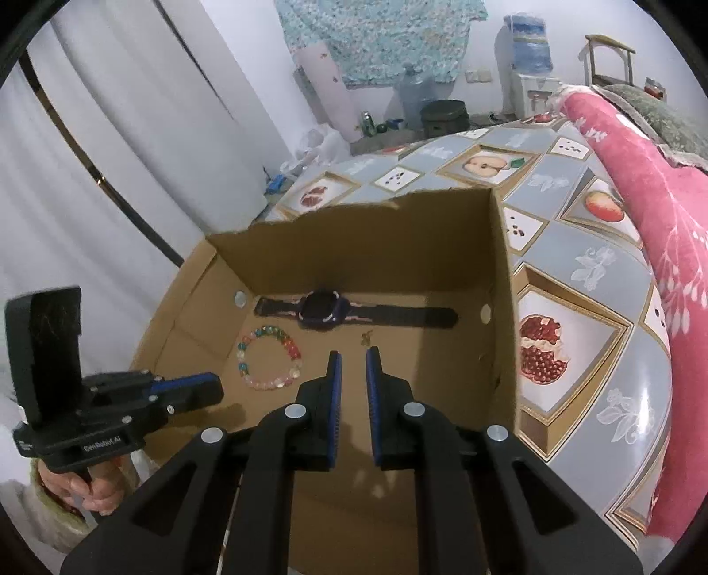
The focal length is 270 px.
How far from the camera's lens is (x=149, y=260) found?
103.2cm

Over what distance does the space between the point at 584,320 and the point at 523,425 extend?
0.103m

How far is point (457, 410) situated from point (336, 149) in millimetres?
1627

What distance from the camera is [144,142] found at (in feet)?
2.871

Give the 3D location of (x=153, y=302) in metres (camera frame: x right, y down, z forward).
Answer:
(-0.961, 0.048, 1.075)

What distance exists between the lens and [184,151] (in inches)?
42.67

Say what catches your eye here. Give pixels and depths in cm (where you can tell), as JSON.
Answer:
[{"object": "pink blanket", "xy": [655, 186]}, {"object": "fruit-patterned tablecloth", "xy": [589, 274]}, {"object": "box", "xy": [500, 283]}, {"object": "watch", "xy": [323, 312], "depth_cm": 27.1}, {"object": "bracelet", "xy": [270, 358]}]

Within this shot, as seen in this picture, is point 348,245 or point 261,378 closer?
point 348,245

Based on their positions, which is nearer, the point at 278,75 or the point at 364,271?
the point at 364,271

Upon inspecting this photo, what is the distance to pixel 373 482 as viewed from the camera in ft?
0.563

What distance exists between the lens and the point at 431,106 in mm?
1274

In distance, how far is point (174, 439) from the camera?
0.656 ft

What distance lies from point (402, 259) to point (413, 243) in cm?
2.1

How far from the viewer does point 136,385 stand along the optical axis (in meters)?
0.145

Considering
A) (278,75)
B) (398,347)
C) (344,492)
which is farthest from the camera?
(278,75)

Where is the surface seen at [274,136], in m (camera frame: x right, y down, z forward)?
(-0.477, -0.976, 1.446)

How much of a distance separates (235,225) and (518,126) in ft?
4.731

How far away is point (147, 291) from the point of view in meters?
1.042
